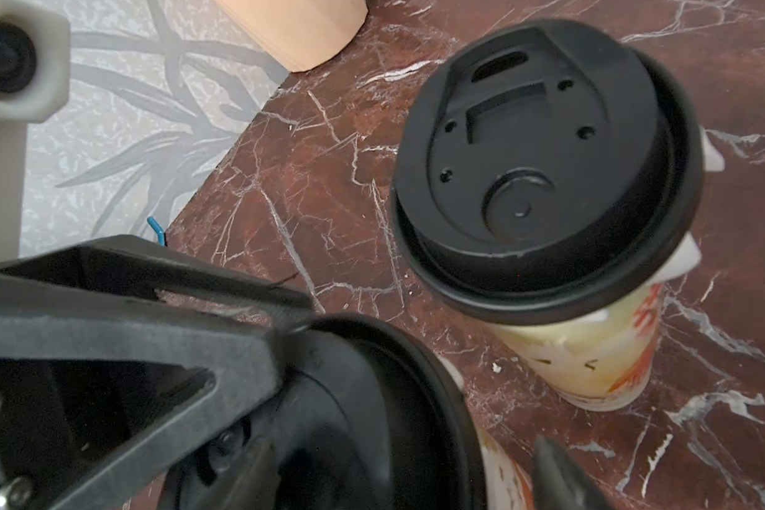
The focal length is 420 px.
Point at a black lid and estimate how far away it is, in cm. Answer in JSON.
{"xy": [545, 188], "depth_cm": 10.7}
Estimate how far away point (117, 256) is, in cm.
14.0
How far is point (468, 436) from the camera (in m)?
0.089
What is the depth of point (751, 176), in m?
0.258
